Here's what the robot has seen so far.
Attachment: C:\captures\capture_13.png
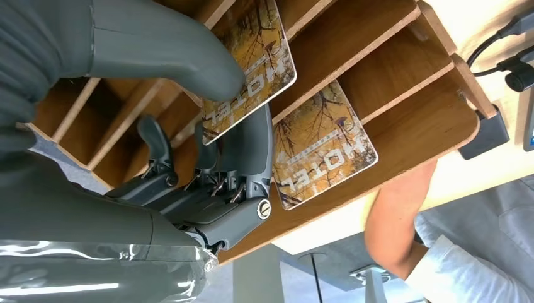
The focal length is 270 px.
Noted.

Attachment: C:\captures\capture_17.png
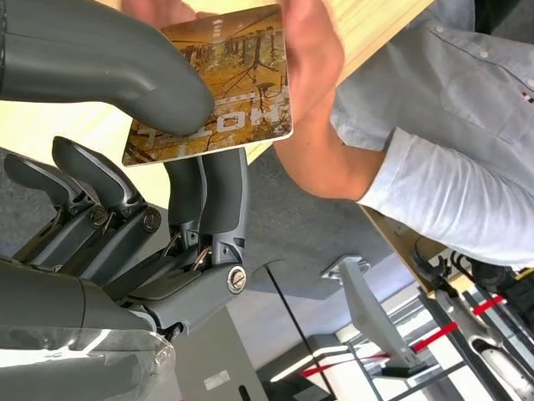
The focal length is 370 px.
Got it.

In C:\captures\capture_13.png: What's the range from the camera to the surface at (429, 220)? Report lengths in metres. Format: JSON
{"value_m": 0.568}
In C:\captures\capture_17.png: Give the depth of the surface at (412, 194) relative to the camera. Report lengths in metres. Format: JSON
{"value_m": 0.443}
